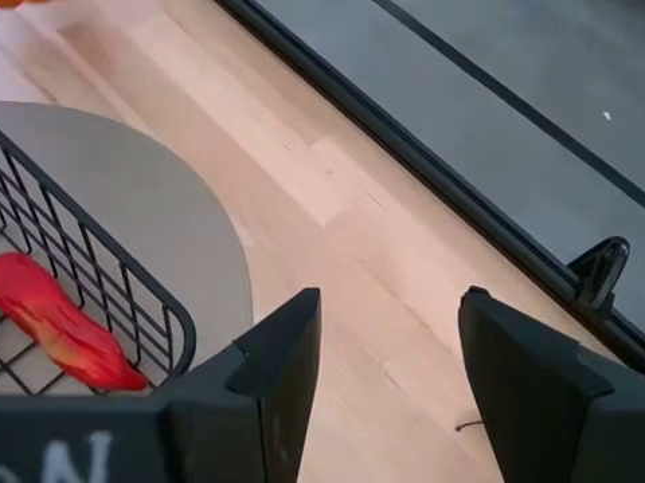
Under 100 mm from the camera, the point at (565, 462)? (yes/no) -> yes
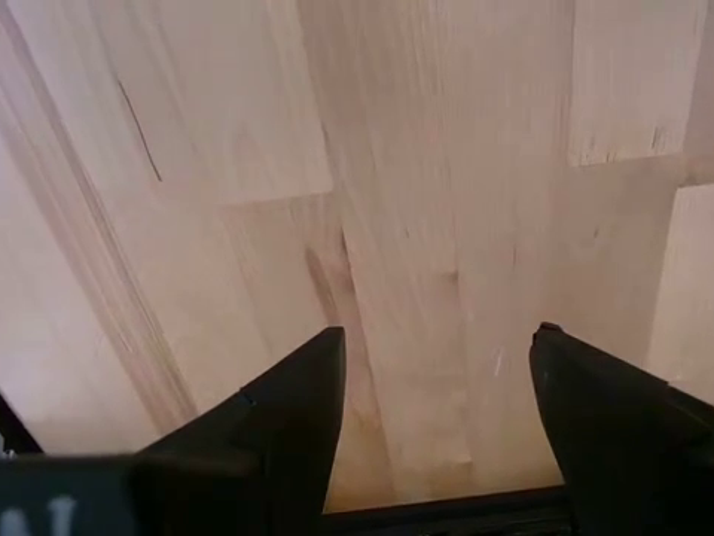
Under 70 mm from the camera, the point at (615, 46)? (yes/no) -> no
